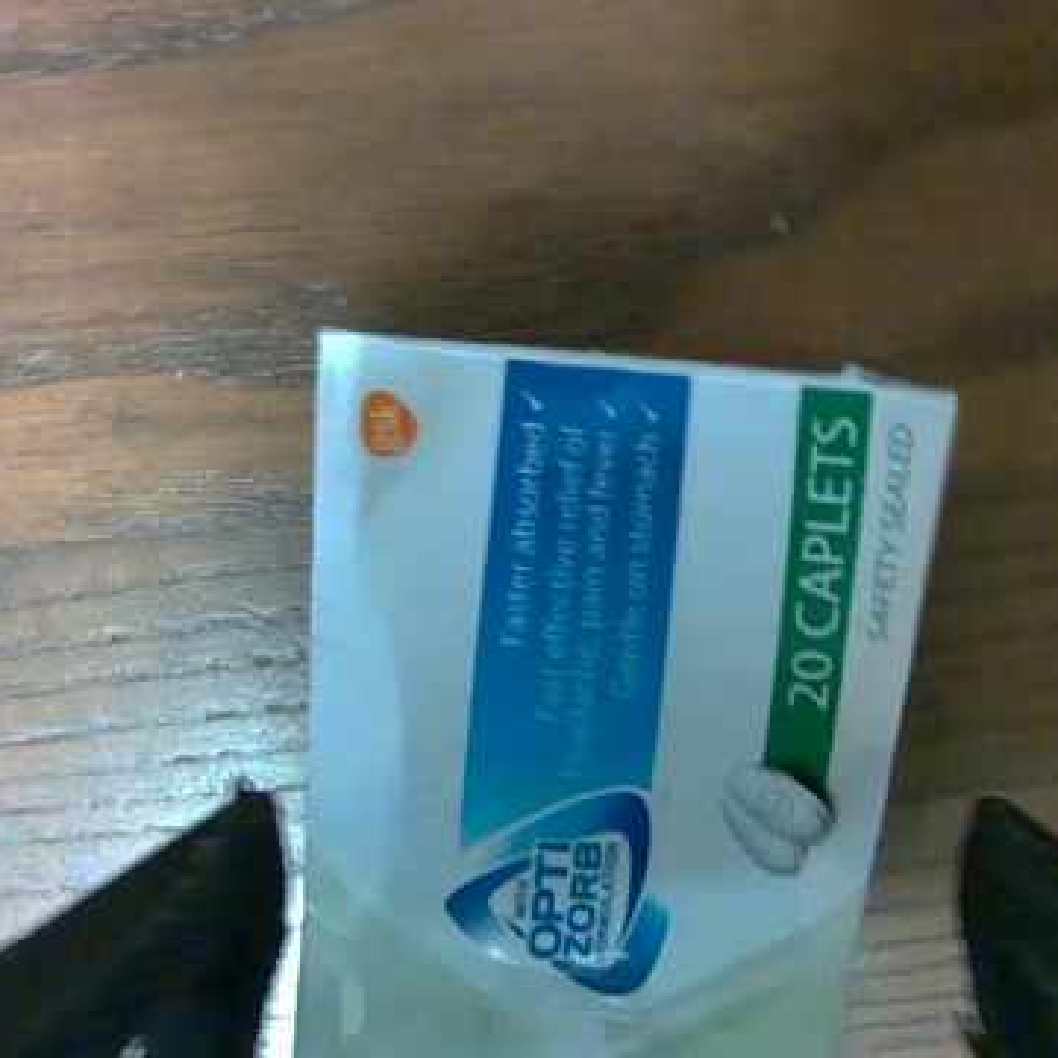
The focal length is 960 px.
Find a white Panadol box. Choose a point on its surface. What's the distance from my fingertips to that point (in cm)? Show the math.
Where the fingertips would meet: pixel (618, 875), depth ≈ 9.5 cm
White Panadol box: pixel (624, 533), depth ≈ 6.7 cm
Ahead = object depth − fingertip depth = 6.7 − 9.5 = -2.8 cm
Right of the fingertips ≈ 0.0 cm
Down from the fingertips ≈ -3.4 cm
Distance = √(ahead² + right² + down²) = √((-2.8)² + 0.0² + (-3.4)²) = 4.4 cm
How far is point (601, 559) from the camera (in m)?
0.07
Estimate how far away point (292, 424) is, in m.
0.10
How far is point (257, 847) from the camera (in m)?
0.09
